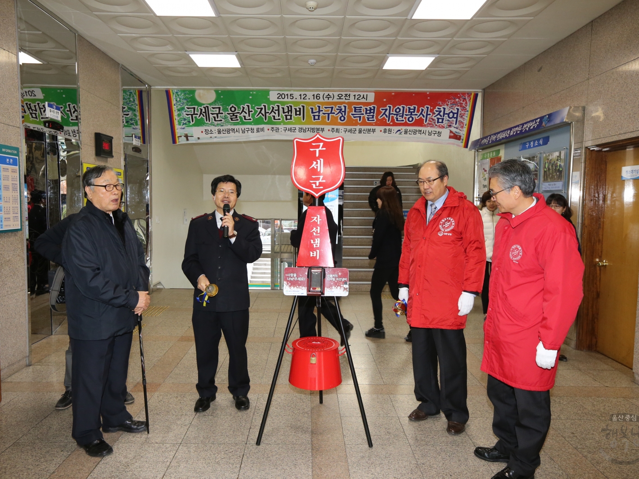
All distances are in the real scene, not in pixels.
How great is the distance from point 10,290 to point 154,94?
432 cm

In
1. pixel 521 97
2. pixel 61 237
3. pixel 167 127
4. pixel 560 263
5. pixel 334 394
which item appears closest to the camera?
pixel 560 263

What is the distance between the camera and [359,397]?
2.54 m

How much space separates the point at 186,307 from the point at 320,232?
13.3 ft

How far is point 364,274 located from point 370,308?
156 cm

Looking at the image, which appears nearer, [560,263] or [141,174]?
[560,263]

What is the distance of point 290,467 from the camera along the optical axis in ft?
7.88

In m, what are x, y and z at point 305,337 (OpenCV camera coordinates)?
(-0.09, 0.60, 2.69)

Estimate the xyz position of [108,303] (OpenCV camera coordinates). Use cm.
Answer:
(-114, 35, 235)

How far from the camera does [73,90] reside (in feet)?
15.3

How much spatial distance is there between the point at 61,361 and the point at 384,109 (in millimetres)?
5262

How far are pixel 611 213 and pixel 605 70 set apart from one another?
1.32 metres

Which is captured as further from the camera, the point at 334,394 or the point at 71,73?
the point at 71,73

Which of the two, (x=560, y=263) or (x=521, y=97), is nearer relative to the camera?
(x=560, y=263)

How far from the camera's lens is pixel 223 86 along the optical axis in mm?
6528

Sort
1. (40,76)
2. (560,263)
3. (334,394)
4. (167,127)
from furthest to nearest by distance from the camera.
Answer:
(167,127), (40,76), (334,394), (560,263)

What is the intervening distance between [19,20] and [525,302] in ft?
14.7

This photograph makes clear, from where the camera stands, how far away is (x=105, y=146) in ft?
17.1

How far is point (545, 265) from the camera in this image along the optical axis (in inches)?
80.2

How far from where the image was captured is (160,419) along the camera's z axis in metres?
2.90

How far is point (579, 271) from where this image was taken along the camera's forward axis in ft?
6.58

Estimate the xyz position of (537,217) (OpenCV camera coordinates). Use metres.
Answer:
(1.04, -0.11, 2.13)

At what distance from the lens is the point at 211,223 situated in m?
2.99
